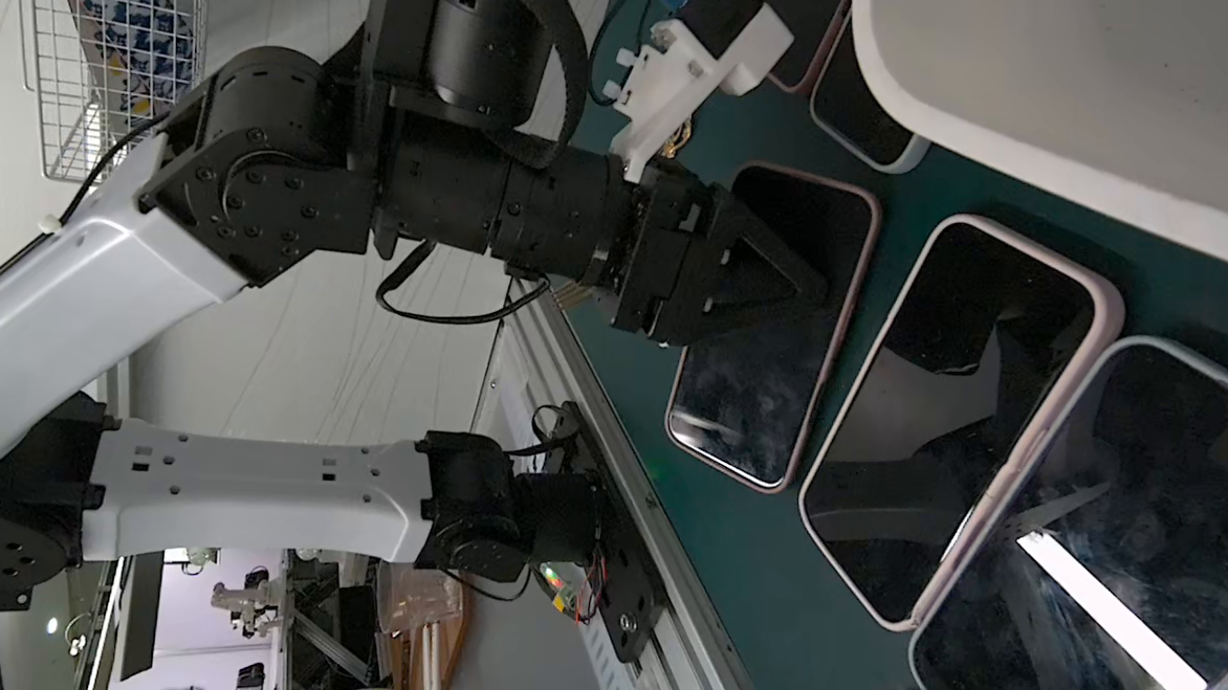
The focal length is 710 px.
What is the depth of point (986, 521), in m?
0.261
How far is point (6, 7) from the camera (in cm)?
53.0
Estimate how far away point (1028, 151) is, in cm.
18.3
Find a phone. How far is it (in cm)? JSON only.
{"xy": [1000, 326], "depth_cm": 26.3}
